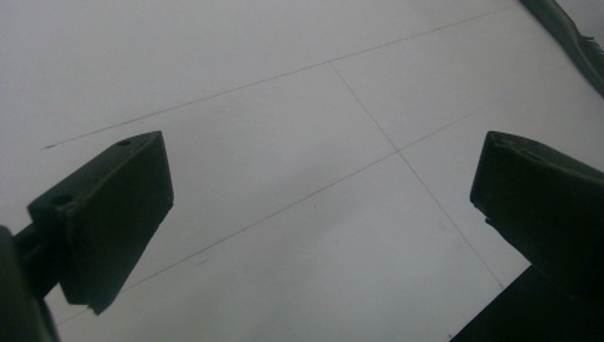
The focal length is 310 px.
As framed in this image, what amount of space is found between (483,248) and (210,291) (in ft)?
0.558

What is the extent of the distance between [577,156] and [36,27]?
1.380 feet

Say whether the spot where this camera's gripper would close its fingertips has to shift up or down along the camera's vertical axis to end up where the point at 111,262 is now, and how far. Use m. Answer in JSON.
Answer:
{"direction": "down", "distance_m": 0.024}

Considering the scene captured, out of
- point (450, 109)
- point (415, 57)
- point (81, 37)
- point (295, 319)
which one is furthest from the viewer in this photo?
point (415, 57)

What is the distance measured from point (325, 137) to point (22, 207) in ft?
0.563

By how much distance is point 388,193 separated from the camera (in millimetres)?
203

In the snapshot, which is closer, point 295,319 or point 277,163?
point 295,319

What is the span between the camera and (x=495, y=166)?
3.09 inches

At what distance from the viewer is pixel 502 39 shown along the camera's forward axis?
31.7 cm

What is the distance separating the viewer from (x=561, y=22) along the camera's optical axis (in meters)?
0.333

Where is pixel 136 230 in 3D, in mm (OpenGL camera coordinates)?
(-39, -14, -72)

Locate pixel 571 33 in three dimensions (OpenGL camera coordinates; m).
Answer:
(0.288, 0.147, -0.328)

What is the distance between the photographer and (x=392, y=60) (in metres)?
0.266

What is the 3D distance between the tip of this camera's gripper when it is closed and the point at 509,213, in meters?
0.058

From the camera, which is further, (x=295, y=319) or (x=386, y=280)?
(x=386, y=280)

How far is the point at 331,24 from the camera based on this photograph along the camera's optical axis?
27.2cm

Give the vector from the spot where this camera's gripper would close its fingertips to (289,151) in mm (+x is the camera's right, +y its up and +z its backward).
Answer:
(-13, 8, -94)

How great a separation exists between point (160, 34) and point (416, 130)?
0.203 m

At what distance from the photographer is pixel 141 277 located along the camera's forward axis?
5.88 inches

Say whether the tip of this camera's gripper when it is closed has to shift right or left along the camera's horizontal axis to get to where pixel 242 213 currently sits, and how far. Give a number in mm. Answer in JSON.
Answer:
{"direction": "left", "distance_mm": 38}

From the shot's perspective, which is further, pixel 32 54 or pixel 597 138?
pixel 597 138

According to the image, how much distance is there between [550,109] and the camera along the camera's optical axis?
28.1cm

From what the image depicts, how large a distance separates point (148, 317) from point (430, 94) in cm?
24.9

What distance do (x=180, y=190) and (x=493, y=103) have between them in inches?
10.36

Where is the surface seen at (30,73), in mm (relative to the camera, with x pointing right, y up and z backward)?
(-165, 59, -187)

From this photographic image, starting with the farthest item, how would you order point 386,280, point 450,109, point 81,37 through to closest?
point 450,109 → point 81,37 → point 386,280

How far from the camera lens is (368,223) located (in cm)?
19.0
